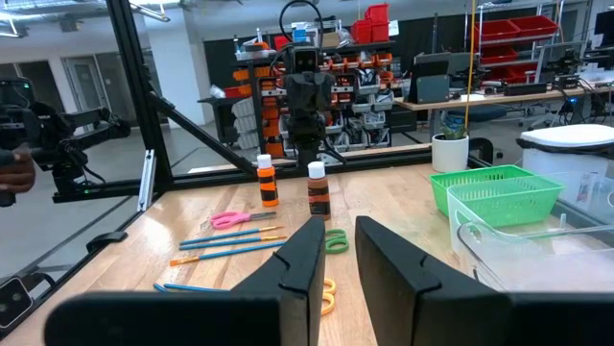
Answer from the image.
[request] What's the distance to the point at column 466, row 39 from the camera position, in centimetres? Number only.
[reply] 454.7
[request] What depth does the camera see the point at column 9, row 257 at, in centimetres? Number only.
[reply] 208.1
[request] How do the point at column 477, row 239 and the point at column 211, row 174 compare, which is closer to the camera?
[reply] point at column 477, row 239
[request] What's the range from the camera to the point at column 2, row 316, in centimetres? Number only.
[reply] 34.2
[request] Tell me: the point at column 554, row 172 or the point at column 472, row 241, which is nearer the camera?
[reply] point at column 472, row 241
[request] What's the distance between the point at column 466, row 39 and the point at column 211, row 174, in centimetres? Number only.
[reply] 497.3
